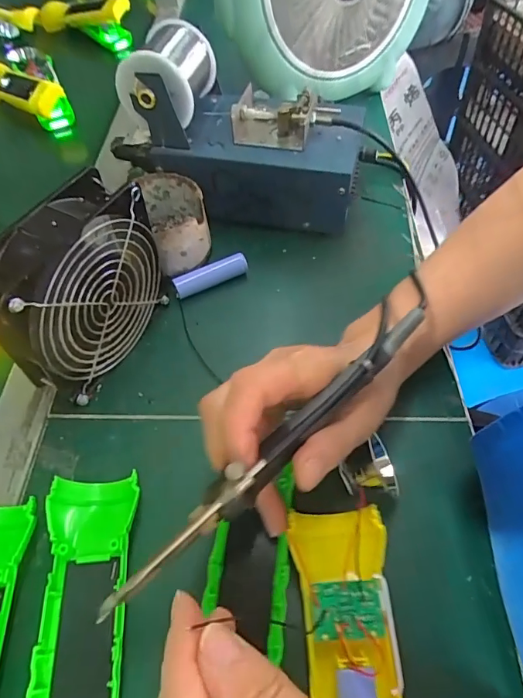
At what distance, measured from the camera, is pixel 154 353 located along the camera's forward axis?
1.175 feet

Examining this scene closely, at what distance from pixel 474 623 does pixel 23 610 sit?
0.820 ft

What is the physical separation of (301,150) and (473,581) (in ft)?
1.111

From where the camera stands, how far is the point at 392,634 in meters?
0.225

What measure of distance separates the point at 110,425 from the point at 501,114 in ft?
3.682

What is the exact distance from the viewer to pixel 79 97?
2.731 ft

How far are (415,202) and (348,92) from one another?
18.2 cm

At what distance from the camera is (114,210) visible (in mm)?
282

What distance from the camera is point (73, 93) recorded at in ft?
2.725

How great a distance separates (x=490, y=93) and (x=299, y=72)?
31.73 inches

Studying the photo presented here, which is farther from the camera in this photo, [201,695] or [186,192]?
[186,192]

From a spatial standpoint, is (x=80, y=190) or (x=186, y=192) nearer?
(x=80, y=190)

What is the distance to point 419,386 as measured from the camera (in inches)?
12.98

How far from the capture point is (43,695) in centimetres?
22.1

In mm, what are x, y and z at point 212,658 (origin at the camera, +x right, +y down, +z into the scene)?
(-17, 105, 155)

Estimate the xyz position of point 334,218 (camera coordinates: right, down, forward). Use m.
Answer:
(0.066, -0.117, 0.409)

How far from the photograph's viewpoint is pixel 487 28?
1.041 metres

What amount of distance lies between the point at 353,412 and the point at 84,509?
177 mm

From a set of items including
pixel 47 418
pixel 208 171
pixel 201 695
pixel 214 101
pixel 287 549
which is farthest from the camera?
pixel 214 101

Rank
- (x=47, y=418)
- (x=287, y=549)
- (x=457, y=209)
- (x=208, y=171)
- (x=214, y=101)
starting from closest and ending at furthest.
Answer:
(x=287, y=549) < (x=47, y=418) < (x=208, y=171) < (x=214, y=101) < (x=457, y=209)

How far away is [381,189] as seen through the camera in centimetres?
46.4

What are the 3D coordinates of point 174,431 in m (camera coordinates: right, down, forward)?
(-0.061, 0.058, 0.318)

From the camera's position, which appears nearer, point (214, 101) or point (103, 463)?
point (103, 463)
